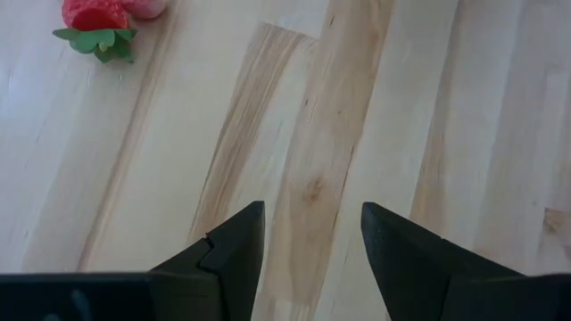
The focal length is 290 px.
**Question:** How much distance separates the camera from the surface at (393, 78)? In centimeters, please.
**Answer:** Depth: 19.7 centimeters.

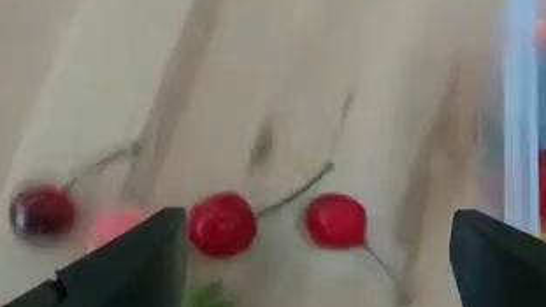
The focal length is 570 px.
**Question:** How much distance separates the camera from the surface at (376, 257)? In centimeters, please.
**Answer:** Depth: 23.2 centimeters.

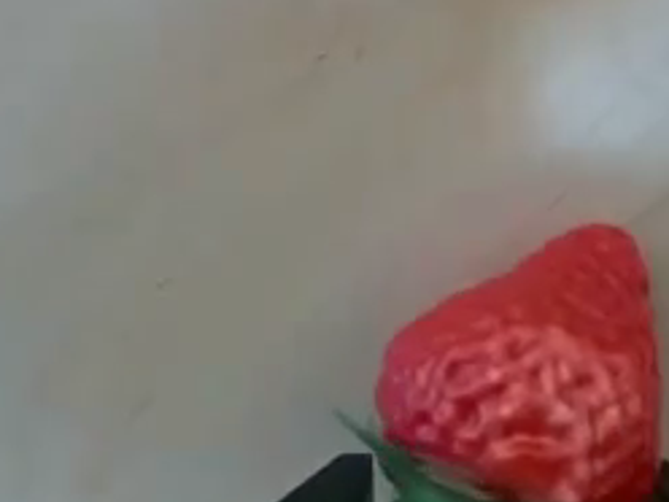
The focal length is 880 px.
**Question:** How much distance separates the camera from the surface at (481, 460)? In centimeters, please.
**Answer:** Depth: 8.7 centimeters.

